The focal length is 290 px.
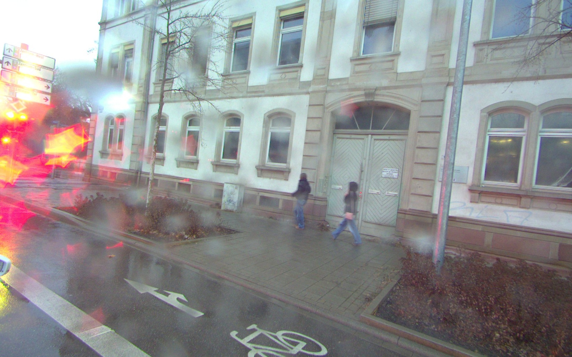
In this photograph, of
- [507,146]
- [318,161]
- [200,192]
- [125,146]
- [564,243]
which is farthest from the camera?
[125,146]

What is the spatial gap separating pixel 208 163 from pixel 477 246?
10096 mm

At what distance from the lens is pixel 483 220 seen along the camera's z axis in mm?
7486

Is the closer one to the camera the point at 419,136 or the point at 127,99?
the point at 419,136

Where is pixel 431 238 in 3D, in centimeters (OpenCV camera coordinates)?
(393, 135, 802)

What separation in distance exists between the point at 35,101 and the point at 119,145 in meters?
4.07

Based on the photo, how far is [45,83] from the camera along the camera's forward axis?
45.6 feet

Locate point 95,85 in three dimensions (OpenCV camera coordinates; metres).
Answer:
(-9.74, -4.95, 14.96)

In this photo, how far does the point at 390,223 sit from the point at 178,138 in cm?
1015

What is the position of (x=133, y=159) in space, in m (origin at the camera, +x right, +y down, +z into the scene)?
(-7.99, -1.36, 15.27)

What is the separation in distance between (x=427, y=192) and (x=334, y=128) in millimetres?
3704

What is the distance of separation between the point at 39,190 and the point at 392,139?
13.6 m

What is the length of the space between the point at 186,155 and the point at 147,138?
9.78 feet

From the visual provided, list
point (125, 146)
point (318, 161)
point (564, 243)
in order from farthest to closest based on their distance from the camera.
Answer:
1. point (125, 146)
2. point (318, 161)
3. point (564, 243)

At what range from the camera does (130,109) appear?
51.7 feet

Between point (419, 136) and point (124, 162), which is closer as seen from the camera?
point (419, 136)

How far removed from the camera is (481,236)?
293 inches

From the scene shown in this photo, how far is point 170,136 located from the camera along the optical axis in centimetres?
1417

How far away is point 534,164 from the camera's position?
7007 mm

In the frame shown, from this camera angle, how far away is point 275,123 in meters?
11.2

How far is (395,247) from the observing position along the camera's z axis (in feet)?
26.0

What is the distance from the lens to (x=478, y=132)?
7632 millimetres

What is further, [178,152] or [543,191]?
[178,152]
